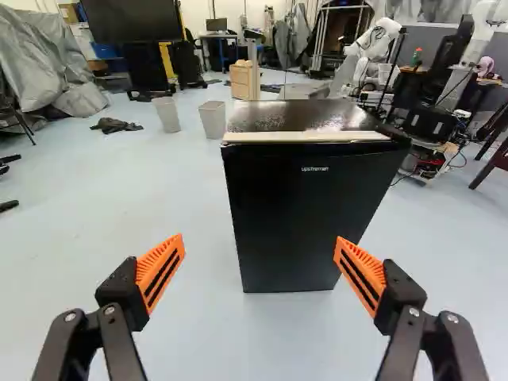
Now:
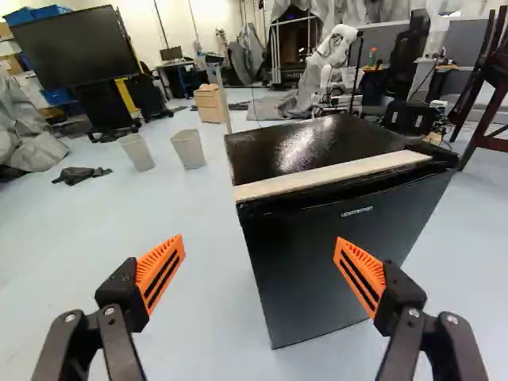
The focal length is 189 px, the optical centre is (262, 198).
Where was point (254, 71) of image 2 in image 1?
[296, 54]
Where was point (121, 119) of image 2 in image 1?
[159, 82]
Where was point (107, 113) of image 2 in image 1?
[147, 74]
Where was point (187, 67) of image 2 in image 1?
[229, 41]
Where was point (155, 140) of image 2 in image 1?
[185, 107]
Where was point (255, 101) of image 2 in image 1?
[287, 85]
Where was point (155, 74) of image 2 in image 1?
[197, 43]
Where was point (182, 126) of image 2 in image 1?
[212, 97]
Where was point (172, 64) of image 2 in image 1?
[215, 36]
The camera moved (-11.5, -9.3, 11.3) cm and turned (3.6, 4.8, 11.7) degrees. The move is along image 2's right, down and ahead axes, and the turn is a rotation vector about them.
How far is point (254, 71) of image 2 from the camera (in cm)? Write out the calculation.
Match in image 1: (296, 54)
Lens distortion: small
Corrected for the turn = (296, 54) rotated by (-3.6, -4.8, -11.7) degrees = (252, 70)
Disparity in x = 252 − 254 = -2 px, too small to triangulate
Depth by eye ≈ 654.7 cm
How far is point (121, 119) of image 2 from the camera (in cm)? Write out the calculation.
Match in image 1: (159, 82)
Lens distortion: small
Corrected for the turn = (159, 82) rotated by (-3.6, -4.8, -11.7) degrees = (120, 117)
Disparity in y = 117 − 119 = -2 px, too small to triangulate
Depth by eye ≈ 355.7 cm
